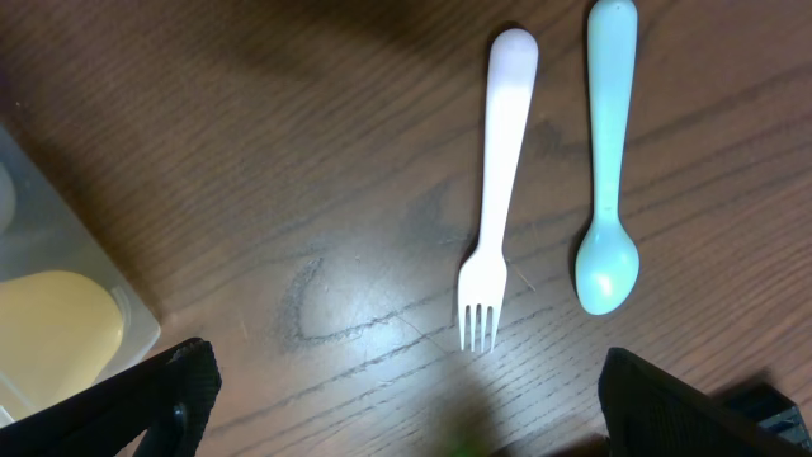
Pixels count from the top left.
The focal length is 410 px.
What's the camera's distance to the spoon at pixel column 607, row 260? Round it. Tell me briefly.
About 21 cm.
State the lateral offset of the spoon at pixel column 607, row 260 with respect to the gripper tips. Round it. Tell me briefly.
Just about 10 cm right.
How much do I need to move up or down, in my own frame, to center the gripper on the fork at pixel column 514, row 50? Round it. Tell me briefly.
About 7 cm up.
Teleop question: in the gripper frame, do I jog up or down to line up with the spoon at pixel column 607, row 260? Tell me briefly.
Move down.
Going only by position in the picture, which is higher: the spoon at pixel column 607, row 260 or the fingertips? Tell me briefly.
In the picture, the spoon at pixel column 607, row 260 appears higher than the fingertips.
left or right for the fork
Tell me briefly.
My answer: right.
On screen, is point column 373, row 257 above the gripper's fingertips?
Yes.
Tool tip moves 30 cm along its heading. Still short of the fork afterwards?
No
